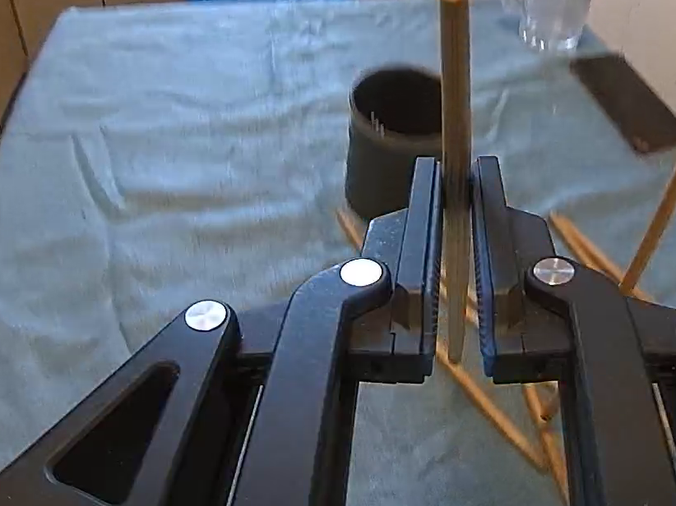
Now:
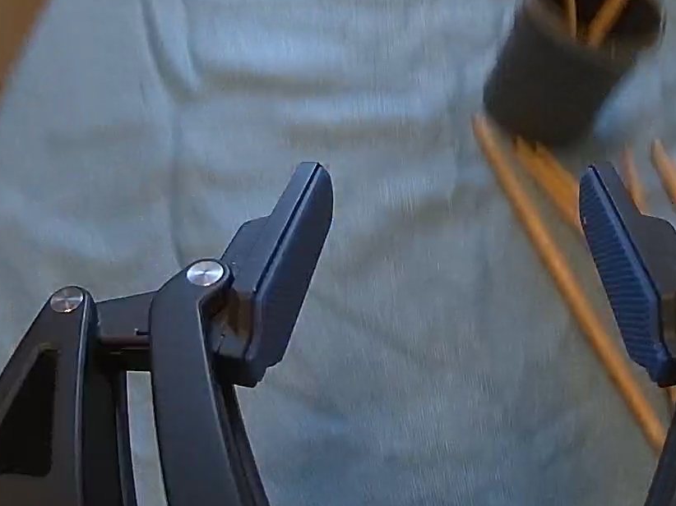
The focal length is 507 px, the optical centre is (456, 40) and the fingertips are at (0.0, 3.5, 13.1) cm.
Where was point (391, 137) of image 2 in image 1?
[273, 233]
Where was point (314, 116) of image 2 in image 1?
[213, 223]
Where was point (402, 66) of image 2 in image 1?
[279, 176]
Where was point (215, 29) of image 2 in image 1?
[132, 160]
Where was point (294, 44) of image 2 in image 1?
[194, 168]
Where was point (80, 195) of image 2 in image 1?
[44, 296]
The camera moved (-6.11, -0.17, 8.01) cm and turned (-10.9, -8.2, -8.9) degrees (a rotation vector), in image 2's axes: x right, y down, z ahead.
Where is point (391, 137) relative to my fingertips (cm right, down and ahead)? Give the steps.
In image 1: (273, 233)
Lens distortion: too large to triangulate
Depth by eye ~ 29.3 cm
Right of the camera ~ -3.9 cm
Down from the camera ~ 5.7 cm
Offset = (right, down, depth) - fingertips = (-3.9, 5.7, 29.3) - (0.0, 3.5, 13.1) = (-3.9, 2.2, 16.2) cm
Between the fingers? no
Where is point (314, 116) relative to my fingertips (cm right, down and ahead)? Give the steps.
In image 1: (213, 223)
Lens distortion: too large to triangulate
Depth by eye ~ 29.1 cm
Right of the camera ~ -8.5 cm
Down from the camera ~ 4.5 cm
Offset = (right, down, depth) - fingertips = (-8.5, 4.5, 29.1) - (0.0, 3.5, 13.1) = (-8.5, 1.0, 16.0) cm
Between the fingers? no
